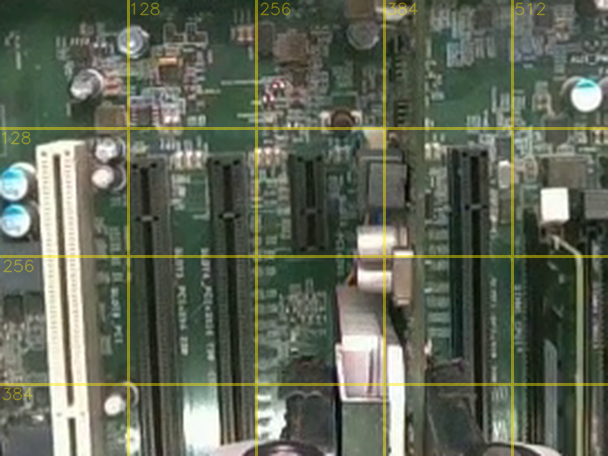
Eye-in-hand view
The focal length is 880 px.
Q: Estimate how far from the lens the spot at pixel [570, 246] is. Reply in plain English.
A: 0.217 m or so.
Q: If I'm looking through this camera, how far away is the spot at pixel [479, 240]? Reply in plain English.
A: Depth: 0.226 m.
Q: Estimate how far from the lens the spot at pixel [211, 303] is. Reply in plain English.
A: 0.233 m.
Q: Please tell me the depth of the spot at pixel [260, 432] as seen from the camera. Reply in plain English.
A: About 0.237 m from the camera.
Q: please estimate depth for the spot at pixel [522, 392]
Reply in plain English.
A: About 0.236 m.
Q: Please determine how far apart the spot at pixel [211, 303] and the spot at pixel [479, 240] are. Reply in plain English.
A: It's about 0.071 m.
